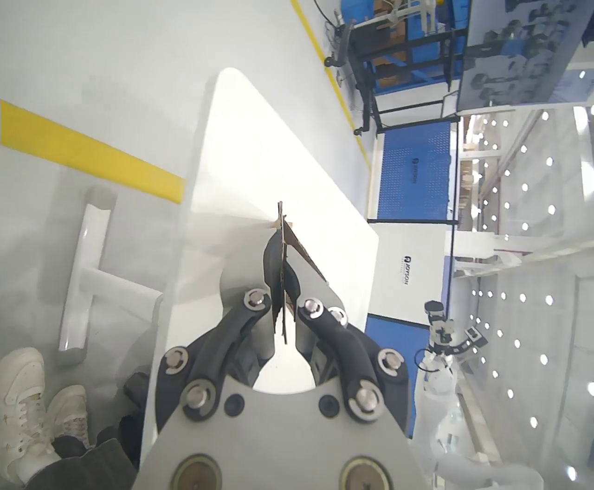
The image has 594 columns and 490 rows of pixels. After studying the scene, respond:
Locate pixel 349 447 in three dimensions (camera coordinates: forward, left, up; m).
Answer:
(0.049, -0.015, -0.046)

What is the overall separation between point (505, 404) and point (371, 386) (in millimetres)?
7551

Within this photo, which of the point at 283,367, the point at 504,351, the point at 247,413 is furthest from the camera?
the point at 504,351

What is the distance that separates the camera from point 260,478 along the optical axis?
0.144ft

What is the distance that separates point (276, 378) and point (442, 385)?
2.168 ft

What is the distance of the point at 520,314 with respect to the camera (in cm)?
451.1

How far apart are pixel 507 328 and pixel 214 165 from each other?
23.133 ft

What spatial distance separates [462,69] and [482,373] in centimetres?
637.7

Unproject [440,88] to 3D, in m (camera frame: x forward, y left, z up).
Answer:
(2.582, -1.940, 1.991)

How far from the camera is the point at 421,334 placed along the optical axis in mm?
2892

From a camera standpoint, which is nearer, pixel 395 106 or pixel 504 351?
pixel 395 106

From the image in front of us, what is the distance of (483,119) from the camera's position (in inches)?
136.62

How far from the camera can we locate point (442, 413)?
2.218 ft

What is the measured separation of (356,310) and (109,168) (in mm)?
930

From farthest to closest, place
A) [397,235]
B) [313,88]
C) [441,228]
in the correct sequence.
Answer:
1. [397,235]
2. [441,228]
3. [313,88]

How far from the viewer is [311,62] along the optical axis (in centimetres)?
158.5

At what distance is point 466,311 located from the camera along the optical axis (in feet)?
15.31

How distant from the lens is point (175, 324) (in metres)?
0.18

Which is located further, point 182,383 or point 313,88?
point 313,88

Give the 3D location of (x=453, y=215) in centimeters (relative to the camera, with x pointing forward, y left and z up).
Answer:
(292.3, -230.2, 45.2)

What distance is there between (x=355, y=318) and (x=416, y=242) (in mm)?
2839

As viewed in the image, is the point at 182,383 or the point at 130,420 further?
the point at 130,420

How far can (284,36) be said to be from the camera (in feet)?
4.21
